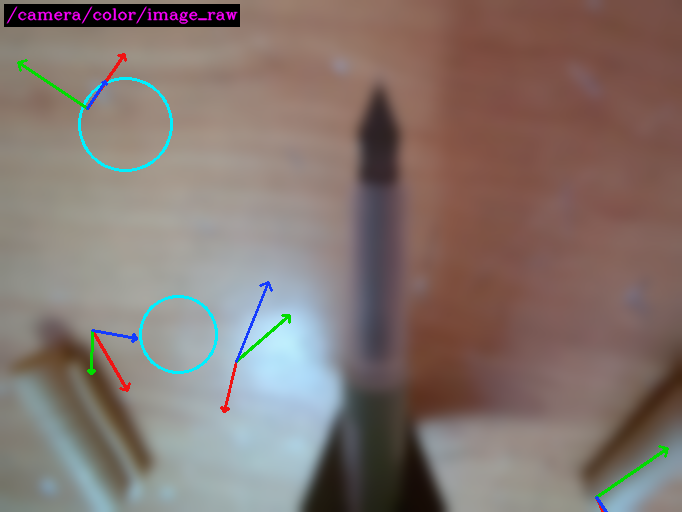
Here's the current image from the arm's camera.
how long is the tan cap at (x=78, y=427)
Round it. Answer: Around 6 cm, longest side.
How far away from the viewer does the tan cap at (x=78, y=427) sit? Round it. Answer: 10 cm.
